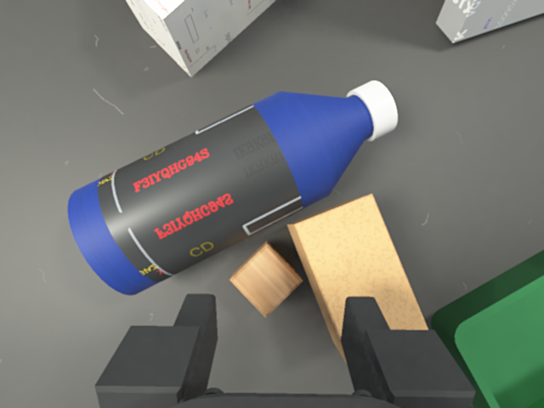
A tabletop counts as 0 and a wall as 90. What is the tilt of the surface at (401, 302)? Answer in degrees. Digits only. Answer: 0
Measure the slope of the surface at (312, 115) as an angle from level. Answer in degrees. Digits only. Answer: 31
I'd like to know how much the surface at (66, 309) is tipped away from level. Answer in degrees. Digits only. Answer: 0
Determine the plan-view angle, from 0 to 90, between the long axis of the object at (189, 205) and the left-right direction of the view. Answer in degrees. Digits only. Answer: 27
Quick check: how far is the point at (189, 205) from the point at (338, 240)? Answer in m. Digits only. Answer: 0.073
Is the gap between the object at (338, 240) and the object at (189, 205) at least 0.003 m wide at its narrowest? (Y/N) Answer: Y
